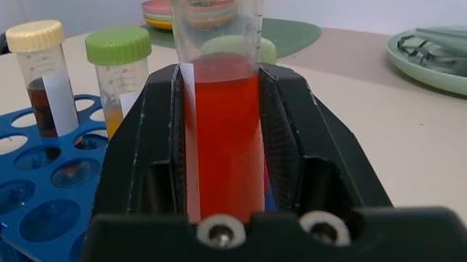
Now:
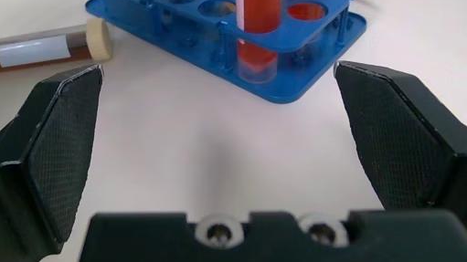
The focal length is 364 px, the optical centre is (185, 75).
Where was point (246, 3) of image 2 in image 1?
out of view
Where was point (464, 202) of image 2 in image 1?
on the gripper
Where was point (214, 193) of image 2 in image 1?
out of view
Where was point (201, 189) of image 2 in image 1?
out of view
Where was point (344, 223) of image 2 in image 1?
on the gripper
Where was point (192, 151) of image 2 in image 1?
out of view
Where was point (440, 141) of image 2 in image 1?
on the gripper
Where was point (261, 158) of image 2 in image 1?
out of view
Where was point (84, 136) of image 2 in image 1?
on the gripper
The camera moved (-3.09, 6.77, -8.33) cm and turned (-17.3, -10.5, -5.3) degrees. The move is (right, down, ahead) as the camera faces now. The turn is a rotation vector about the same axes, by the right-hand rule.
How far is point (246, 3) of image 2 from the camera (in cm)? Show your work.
In image 1: out of view, so can't triangulate
Estimated depth: about 21.0 cm
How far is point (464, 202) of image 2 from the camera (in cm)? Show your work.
In image 1: it moves with the camera, so can't triangulate
Estimated depth: about 6.1 cm
